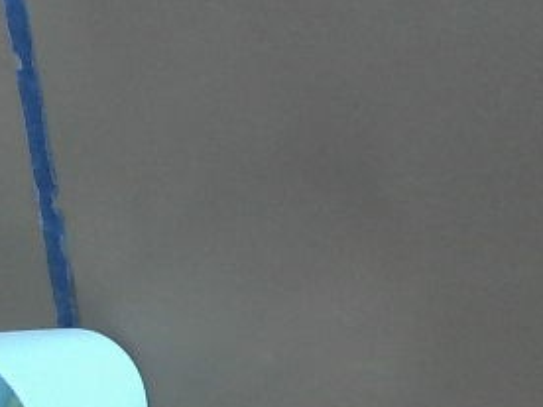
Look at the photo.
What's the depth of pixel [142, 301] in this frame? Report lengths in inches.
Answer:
13.5 in
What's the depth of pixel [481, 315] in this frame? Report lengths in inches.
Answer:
11.9 in
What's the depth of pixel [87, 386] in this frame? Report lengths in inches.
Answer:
11.9 in
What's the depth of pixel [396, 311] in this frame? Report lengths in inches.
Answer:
12.3 in
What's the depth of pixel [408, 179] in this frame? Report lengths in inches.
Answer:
12.1 in
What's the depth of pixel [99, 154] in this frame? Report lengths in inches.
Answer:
13.7 in
